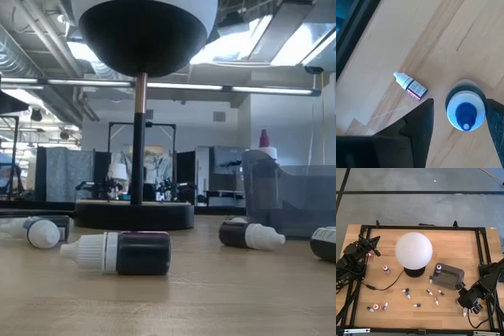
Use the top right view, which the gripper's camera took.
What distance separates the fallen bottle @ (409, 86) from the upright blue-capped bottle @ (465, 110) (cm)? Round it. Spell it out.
Eleven centimetres
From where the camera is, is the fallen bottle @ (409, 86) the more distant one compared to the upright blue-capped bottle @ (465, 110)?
Yes
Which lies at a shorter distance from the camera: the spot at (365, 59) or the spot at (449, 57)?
The spot at (449, 57)
